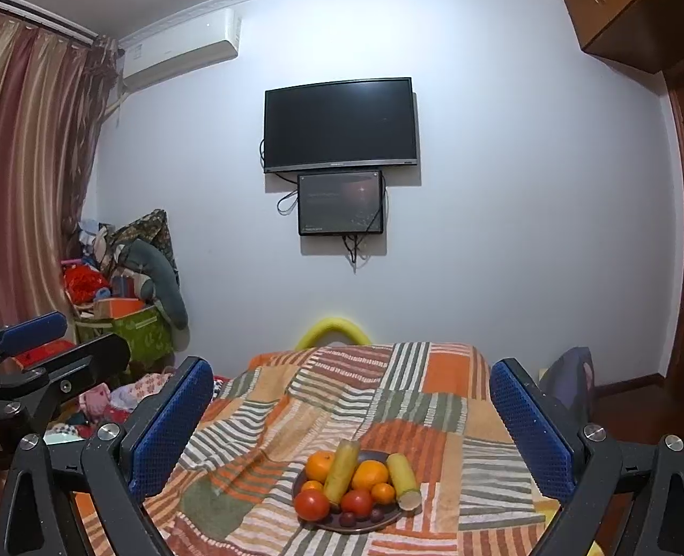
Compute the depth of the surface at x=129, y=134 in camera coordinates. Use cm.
169.5 centimeters
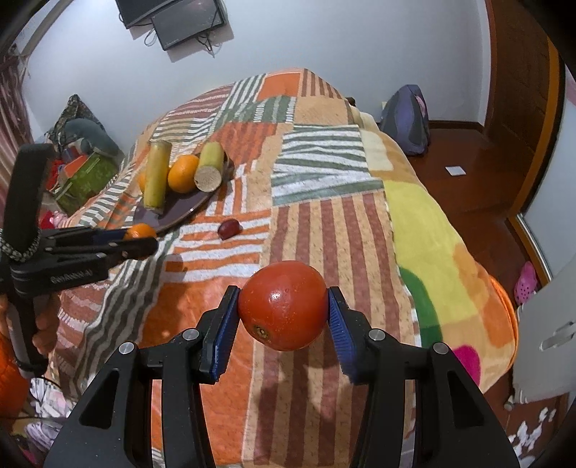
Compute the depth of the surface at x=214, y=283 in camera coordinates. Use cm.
20.0 centimeters
